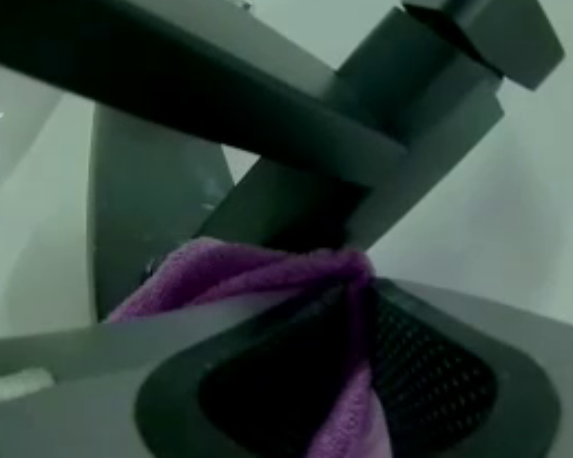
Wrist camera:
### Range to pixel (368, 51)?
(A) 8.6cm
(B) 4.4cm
(A)

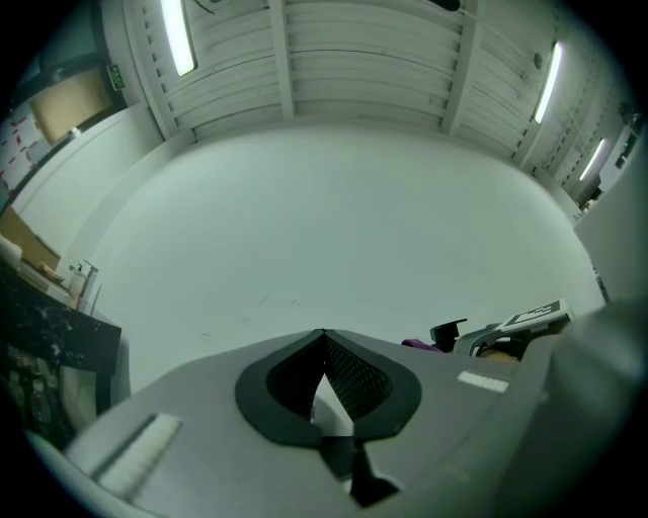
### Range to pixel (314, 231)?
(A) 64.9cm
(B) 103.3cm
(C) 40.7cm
(C)

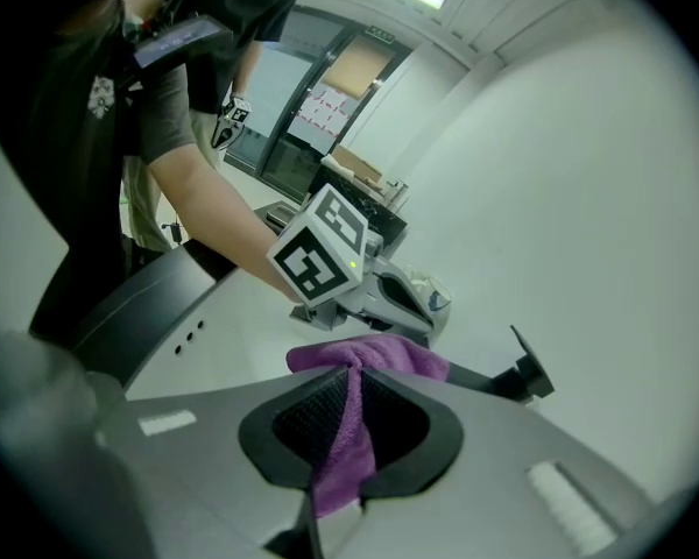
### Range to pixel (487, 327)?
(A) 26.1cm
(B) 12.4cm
(A)

